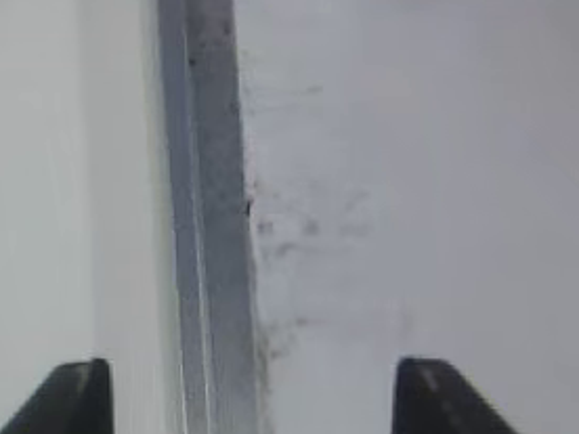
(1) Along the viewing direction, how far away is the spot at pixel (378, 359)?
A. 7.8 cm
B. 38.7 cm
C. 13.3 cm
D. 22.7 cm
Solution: D
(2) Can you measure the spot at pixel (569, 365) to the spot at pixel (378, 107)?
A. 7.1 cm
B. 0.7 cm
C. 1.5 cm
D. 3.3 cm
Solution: A
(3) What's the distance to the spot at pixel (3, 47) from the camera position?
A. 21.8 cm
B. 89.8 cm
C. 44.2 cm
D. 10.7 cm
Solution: A
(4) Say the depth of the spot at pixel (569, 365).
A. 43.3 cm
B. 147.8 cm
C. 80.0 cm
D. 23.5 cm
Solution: D
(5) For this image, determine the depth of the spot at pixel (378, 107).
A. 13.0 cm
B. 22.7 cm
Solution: B
